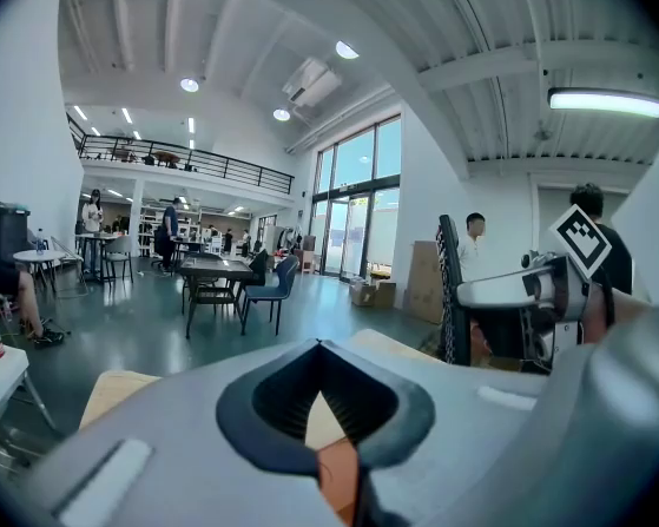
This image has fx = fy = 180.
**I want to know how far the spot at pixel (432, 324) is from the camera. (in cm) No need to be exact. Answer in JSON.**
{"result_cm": 246}

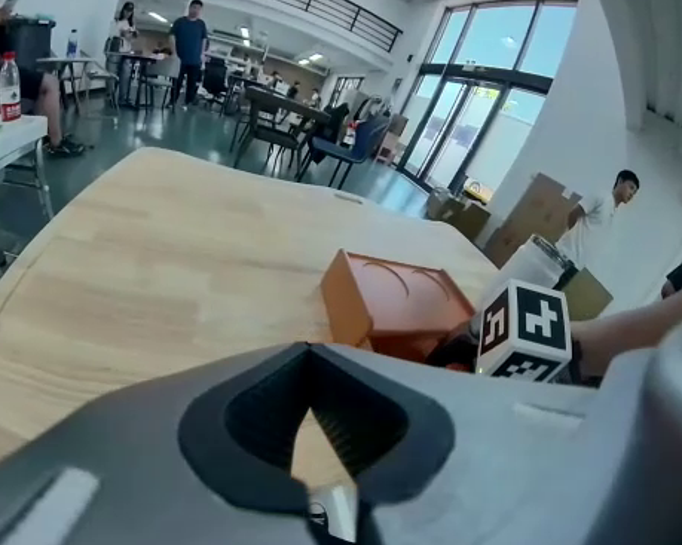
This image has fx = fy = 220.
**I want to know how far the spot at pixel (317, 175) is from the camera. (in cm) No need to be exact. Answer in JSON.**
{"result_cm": 221}

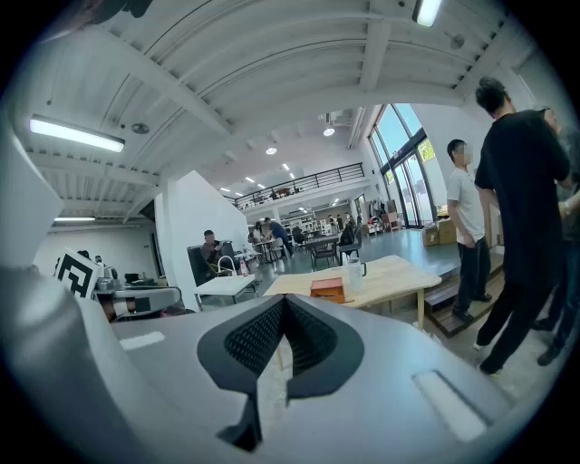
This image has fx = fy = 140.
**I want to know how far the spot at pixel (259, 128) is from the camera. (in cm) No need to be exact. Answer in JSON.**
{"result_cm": 150}

